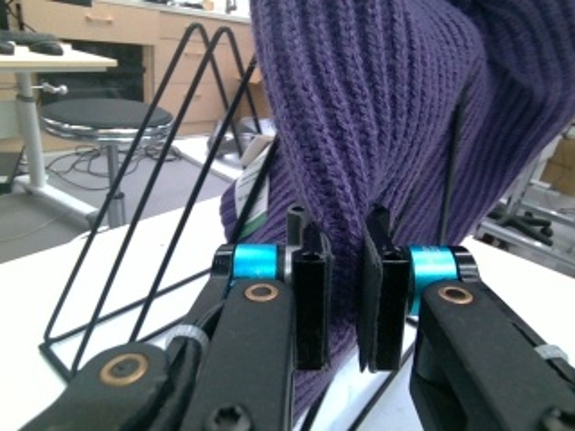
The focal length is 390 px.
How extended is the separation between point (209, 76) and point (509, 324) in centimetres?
297.1

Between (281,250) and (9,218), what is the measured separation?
6.073ft

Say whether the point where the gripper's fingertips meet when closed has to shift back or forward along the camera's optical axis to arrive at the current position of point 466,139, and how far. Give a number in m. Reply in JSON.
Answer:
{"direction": "forward", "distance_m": 0.030}

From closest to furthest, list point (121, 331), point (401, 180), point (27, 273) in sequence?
point (401, 180)
point (121, 331)
point (27, 273)

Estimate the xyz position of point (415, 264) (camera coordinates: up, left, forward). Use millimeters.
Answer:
(-10, -27, 81)

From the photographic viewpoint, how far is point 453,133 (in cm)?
13.8

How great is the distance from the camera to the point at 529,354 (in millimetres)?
55

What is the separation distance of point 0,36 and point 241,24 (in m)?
1.863

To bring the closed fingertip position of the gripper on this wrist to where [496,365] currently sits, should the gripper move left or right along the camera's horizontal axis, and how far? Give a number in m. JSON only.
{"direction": "right", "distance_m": 0.017}

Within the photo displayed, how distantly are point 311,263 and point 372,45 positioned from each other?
55 mm

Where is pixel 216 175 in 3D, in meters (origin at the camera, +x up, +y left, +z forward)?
(0.231, 0.404, 2.237)

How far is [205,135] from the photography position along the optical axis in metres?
2.945

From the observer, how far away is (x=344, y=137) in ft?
0.310

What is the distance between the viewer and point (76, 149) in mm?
2305

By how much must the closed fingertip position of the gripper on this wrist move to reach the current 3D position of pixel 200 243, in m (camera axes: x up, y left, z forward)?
(-0.018, 0.090, 0.238)

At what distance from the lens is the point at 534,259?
5.764 ft

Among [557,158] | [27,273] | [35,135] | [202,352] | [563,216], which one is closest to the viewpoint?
[202,352]

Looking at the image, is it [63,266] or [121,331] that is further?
[63,266]

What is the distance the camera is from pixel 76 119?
2.982 ft

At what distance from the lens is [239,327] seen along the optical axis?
62 millimetres

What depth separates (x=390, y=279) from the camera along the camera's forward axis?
8.1cm

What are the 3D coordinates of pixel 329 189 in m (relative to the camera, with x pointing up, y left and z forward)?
(0.006, -0.010, 0.095)

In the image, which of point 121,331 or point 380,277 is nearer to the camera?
point 380,277

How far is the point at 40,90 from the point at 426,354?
6.377 feet

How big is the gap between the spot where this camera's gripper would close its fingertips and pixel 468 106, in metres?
0.073

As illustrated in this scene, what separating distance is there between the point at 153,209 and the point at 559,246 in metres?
1.966

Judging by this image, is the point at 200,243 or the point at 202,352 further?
the point at 200,243
